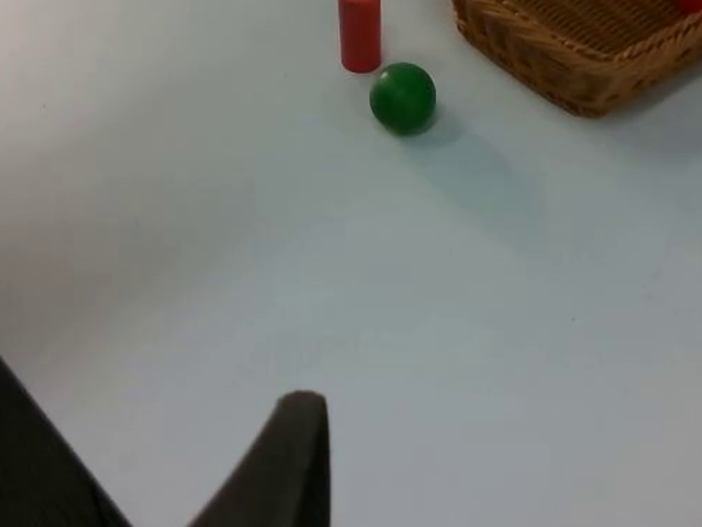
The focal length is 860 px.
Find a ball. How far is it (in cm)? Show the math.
Location: (404, 94)
Opposite edges: (389, 127), (419, 66)
Size in the image = sqrt((419 - 389)^2 + (127 - 66)^2) = 68 px
Actual size: about 4.4 cm
Distance = focal length * actual size / size in the image = 860 * 4.4 / 68 = 55.6 cm
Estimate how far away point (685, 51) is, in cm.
57.7
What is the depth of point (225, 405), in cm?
43.8
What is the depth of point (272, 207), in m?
0.527
